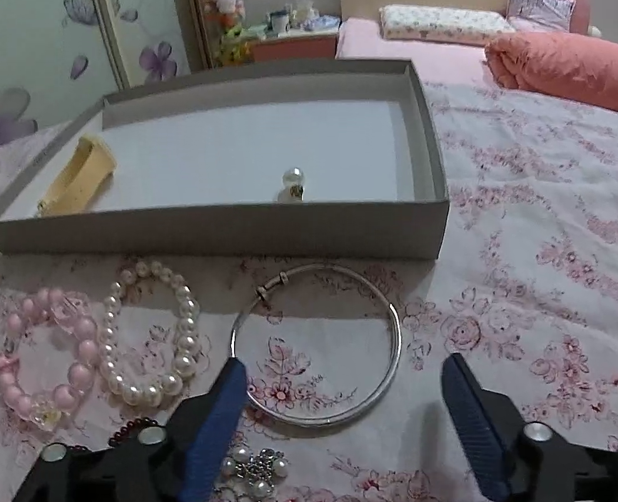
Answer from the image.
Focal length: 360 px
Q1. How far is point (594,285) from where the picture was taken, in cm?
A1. The estimated depth of point (594,285) from the camera is 13.6 centimeters.

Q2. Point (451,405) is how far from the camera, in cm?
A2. Point (451,405) has a depth from the camera of 9.8 centimeters.

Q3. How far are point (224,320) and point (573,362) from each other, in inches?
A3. The Euclidean distance from point (224,320) to point (573,362) measures 5.9 inches.

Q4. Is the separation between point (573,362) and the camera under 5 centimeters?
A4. no

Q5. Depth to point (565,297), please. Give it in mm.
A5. From where the picture was taken, point (565,297) is about 135 millimeters away.

